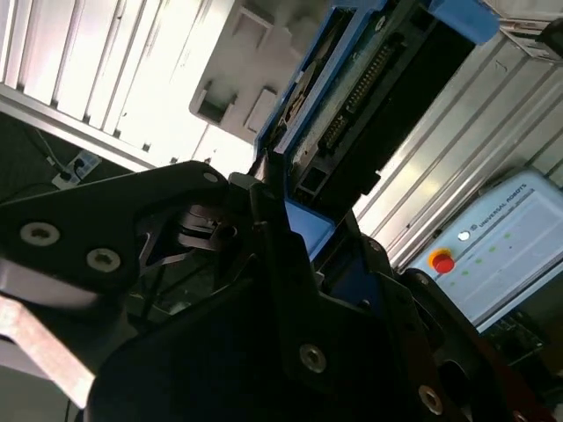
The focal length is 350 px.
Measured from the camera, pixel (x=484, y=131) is 18.5 inches away.
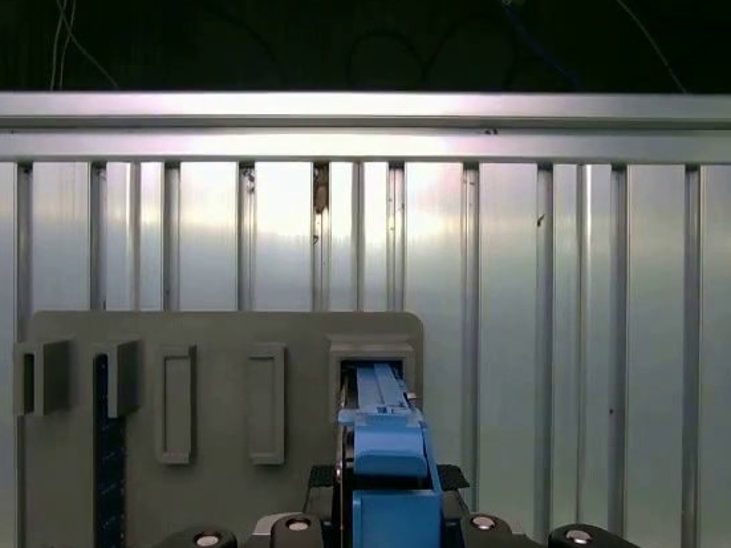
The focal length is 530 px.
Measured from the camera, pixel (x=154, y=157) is 11.1 inches away.
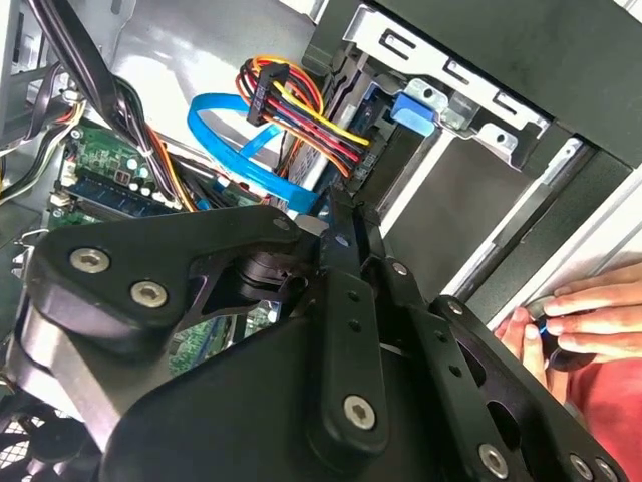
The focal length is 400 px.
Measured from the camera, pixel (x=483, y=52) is 5.1 inches away.
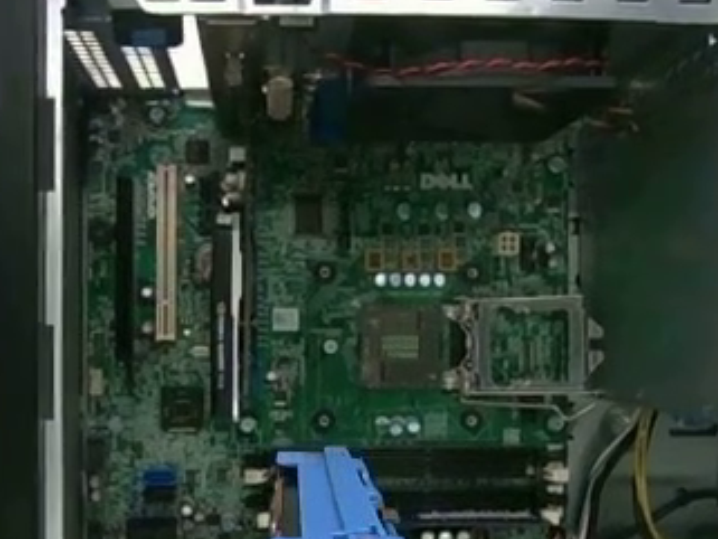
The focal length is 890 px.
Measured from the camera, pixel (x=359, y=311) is 17.6 inches away.
